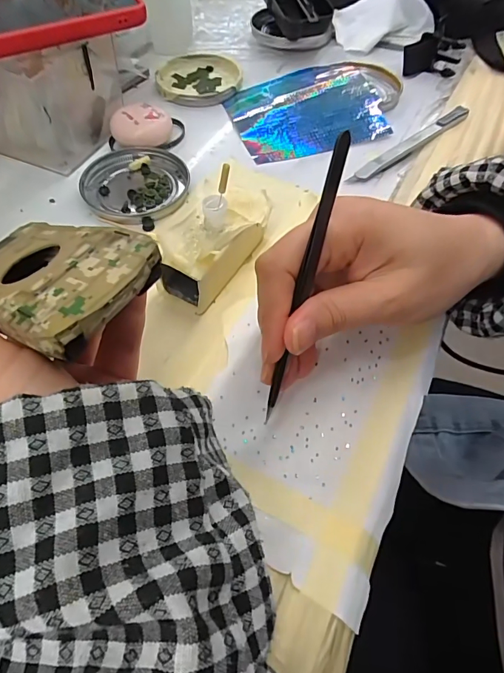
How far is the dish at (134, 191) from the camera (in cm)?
31.0
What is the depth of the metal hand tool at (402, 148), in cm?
33.1
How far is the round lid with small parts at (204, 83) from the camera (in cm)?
39.3
